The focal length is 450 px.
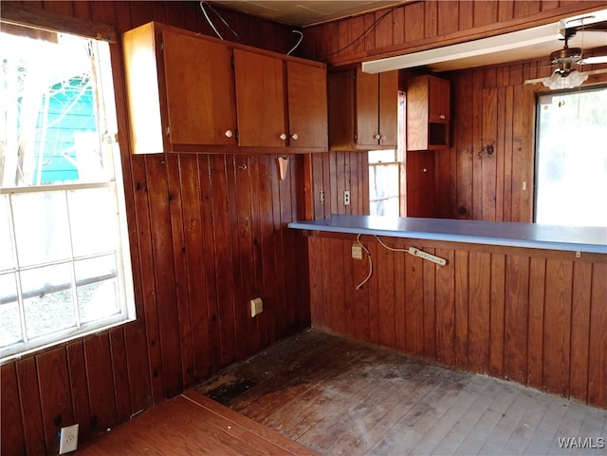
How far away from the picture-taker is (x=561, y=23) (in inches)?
87.7

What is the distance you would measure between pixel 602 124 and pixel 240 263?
3.68 metres

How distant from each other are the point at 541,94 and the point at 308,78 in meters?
2.79

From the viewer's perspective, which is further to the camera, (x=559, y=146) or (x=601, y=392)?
(x=559, y=146)

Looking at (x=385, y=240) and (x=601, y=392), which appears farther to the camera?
(x=385, y=240)

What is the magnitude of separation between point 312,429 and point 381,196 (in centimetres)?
266

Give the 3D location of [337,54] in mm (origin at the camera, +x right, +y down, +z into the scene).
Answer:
(222, -1142, 2967)

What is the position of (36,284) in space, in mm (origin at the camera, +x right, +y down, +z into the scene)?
(-1216, 257, 2047)

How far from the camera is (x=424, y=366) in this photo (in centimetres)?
285

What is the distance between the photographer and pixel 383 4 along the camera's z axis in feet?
8.60

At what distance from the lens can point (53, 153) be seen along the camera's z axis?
6.84 feet

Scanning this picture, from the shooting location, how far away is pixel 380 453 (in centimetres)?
203

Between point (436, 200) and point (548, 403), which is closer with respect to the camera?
point (548, 403)

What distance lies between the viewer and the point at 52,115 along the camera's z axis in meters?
2.07

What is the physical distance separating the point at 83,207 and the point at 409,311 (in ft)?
6.68

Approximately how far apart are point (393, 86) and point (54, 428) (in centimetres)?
299

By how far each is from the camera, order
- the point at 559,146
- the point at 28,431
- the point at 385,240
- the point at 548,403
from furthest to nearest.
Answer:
the point at 559,146, the point at 385,240, the point at 548,403, the point at 28,431

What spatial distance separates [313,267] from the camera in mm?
3457

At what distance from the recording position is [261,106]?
8.44 feet

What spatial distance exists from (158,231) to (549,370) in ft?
7.42

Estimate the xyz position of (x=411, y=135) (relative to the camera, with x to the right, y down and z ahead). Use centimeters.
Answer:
(107, -92, 445)

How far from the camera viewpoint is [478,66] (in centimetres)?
456

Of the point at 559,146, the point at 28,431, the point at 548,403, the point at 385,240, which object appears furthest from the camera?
the point at 559,146
